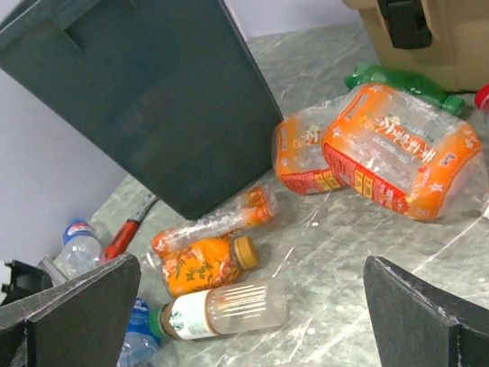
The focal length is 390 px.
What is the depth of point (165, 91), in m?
0.469
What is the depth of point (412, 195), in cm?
37.6
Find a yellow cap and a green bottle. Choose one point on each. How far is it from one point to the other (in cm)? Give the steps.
Yellow cap: at (244, 248), depth ≈ 48.0 cm
Green bottle: at (409, 81), depth ≈ 50.5 cm
Offset across the image ≈ 30.1 cm
Depth offset = 50.5 - 48.0 = 2.5 cm
Total distance = √(offset across the image² + depth offset²) = √(30.1² + 2.5²) = 30.2 cm
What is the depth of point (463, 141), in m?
0.376
